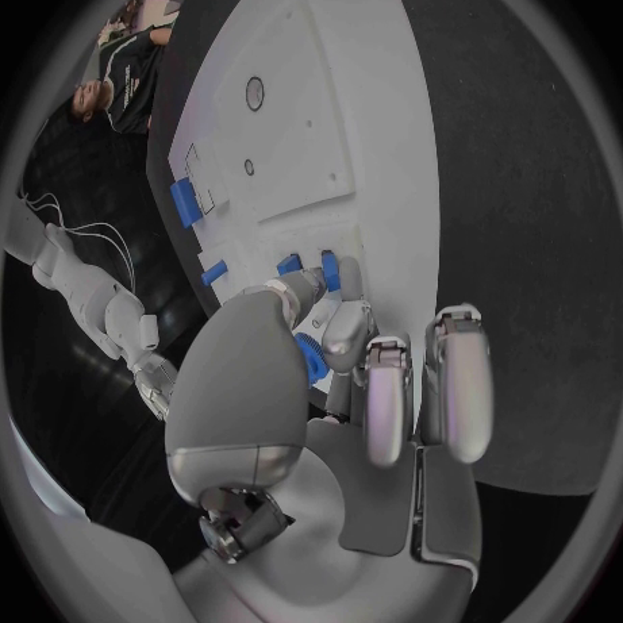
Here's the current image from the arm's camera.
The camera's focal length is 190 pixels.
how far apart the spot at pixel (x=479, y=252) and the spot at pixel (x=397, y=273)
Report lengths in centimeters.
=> roughly 5.5 centimeters
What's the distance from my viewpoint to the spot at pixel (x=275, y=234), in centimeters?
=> Close to 16.4 centimeters.
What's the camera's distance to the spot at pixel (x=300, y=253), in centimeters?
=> That's 15.2 centimeters.
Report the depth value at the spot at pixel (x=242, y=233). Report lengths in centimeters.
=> About 20.5 centimeters from the camera.
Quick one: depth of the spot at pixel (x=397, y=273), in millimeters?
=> It's about 116 millimeters away.
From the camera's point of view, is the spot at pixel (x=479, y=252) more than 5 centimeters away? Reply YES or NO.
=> YES
